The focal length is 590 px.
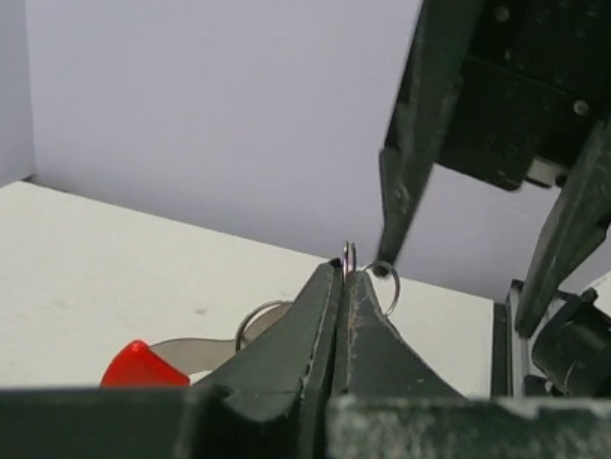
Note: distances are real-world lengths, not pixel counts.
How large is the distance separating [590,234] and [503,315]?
22.64 inches

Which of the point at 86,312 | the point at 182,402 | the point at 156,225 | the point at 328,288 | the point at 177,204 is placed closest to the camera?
the point at 182,402

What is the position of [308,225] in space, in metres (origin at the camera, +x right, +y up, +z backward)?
(0.006, 0.006, -0.839)

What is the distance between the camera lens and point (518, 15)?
183 millimetres

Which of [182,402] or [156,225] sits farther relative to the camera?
[156,225]

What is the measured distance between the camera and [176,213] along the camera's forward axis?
2.946 ft

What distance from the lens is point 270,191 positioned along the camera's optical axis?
2.745 ft

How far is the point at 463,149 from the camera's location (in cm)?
21.1

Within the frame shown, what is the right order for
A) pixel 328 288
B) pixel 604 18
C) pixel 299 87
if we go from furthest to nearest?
pixel 299 87
pixel 604 18
pixel 328 288

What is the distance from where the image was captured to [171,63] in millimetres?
808

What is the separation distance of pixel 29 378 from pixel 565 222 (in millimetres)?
501

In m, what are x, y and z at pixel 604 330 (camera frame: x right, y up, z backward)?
(0.230, -0.078, -0.435)

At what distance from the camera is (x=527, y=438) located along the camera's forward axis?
0.03 m

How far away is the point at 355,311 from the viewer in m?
0.11

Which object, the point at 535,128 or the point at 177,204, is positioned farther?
the point at 177,204

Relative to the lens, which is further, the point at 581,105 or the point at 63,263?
the point at 63,263

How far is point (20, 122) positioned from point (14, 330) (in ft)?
1.34

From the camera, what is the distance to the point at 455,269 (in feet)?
2.63

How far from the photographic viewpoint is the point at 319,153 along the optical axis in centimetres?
79.3

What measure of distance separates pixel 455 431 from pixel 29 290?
0.69 m

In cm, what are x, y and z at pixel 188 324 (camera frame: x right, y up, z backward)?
(-12.0, -9.9, -63.2)

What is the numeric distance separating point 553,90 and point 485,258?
622 mm

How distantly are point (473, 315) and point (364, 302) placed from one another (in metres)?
0.63
